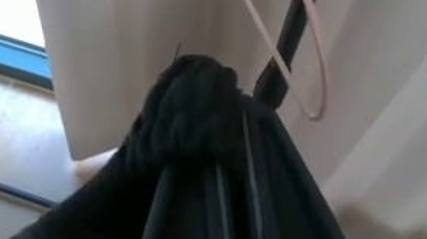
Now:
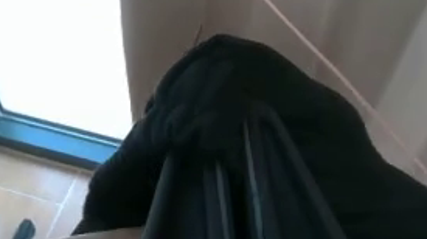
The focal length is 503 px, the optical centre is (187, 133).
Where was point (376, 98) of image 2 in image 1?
out of view
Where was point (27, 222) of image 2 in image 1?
out of view
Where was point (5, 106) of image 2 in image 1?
out of view
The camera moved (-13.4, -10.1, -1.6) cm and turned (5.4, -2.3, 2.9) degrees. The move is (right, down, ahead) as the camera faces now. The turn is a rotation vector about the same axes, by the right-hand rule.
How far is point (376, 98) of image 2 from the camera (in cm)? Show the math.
Match in image 1: out of view, so can't triangulate
Depth by eye ≈ 71.9 cm
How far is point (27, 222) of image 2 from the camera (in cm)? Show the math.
Match in image 1: out of view, so can't triangulate
Depth by eye ≈ 137.9 cm
